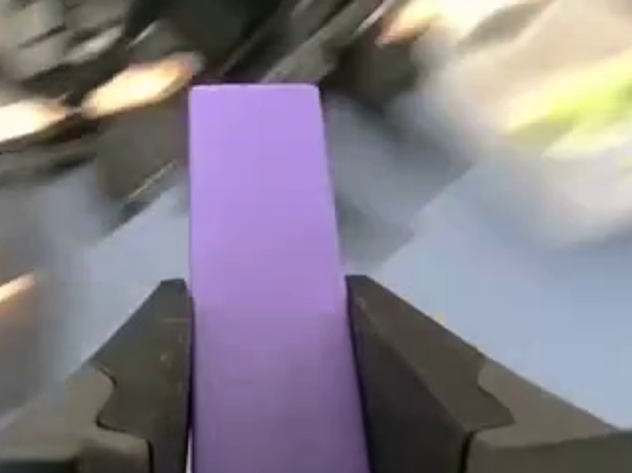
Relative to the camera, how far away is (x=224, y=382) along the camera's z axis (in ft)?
0.280

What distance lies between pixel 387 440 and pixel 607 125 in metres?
0.471

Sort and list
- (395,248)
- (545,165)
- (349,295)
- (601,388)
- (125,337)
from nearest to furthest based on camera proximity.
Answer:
(125,337) → (349,295) → (601,388) → (545,165) → (395,248)

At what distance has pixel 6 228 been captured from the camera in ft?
1.722

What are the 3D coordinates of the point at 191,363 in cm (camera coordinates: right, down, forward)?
(-1.7, 1.7, 8.7)

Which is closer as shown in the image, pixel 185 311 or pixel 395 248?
pixel 185 311

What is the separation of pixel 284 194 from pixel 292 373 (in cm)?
2.8

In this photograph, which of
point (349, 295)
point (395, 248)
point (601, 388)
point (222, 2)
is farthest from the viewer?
point (395, 248)

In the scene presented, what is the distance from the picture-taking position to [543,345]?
1.247ft

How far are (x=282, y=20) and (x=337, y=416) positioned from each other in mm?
181

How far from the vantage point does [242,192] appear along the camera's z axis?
0.101 m

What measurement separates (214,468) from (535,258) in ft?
1.235

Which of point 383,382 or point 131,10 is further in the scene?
point 131,10

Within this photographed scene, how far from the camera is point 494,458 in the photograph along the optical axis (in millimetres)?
65

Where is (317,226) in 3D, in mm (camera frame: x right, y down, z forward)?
(0, -2, 100)

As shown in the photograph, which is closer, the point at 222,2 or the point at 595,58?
the point at 222,2

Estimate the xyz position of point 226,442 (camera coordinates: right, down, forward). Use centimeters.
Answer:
(-1.2, 2.6, 8.2)

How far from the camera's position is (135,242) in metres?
0.491

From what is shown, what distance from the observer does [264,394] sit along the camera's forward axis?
0.085m

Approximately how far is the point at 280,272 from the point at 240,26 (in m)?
0.159

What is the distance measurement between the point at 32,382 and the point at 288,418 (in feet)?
1.206

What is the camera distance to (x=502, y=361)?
1.232ft

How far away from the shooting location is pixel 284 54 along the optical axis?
245 mm
